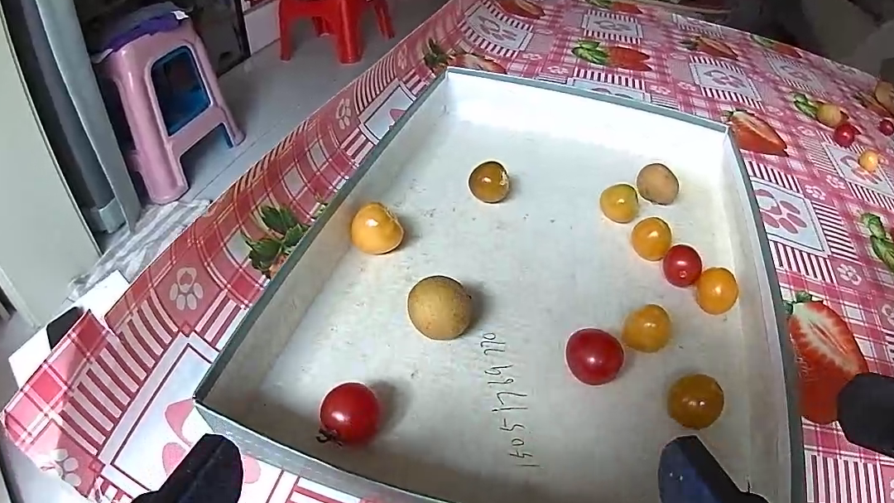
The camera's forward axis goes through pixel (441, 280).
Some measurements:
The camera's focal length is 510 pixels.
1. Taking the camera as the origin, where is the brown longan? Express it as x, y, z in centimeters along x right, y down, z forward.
-0.4, 0.7, 19.8
